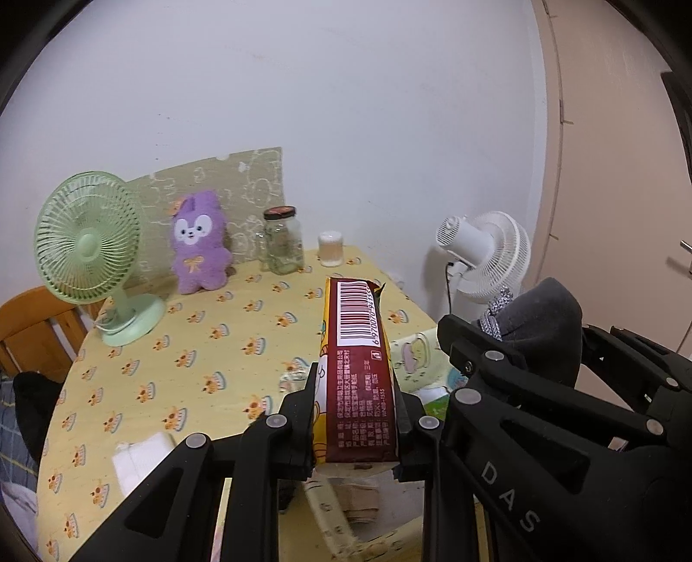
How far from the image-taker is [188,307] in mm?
479

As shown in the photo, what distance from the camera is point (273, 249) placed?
0.554m

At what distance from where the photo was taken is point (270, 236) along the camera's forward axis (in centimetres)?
54.0

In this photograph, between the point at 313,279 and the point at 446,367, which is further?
the point at 313,279

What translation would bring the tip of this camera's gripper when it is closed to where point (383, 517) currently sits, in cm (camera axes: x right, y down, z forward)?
(3.0, 15.3, 4.4)

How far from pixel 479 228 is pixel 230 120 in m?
0.731

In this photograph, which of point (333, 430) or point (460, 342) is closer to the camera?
point (333, 430)

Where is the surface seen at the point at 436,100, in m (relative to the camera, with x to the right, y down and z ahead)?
(0.255, -0.587, 0.579)

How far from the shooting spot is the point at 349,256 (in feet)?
2.162

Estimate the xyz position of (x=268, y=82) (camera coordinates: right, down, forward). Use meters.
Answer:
(-0.184, -0.504, 0.436)

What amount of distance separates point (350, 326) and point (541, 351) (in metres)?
0.079

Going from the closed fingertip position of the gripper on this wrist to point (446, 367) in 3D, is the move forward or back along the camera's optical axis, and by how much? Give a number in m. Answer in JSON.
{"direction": "forward", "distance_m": 0.154}

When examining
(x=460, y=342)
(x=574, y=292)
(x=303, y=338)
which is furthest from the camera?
(x=574, y=292)

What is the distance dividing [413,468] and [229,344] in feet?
1.262

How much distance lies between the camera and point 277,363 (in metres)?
0.355

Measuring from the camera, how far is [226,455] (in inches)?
2.48

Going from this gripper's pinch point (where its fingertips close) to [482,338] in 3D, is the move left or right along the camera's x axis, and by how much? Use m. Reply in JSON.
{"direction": "right", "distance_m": 0.054}

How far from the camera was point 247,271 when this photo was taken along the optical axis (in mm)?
601

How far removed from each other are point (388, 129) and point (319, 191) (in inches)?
10.13

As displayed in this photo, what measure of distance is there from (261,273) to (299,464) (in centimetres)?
57.2

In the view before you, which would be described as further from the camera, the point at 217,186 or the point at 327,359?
the point at 217,186

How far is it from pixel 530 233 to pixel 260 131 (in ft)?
3.679

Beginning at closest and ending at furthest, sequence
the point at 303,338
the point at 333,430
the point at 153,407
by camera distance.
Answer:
the point at 333,430 → the point at 153,407 → the point at 303,338

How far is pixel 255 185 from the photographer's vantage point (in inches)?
22.14

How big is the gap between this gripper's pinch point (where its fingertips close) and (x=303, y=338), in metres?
0.279

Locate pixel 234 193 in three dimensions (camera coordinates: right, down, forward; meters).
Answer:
(-0.271, -0.257, 0.552)

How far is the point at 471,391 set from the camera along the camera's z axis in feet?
0.201
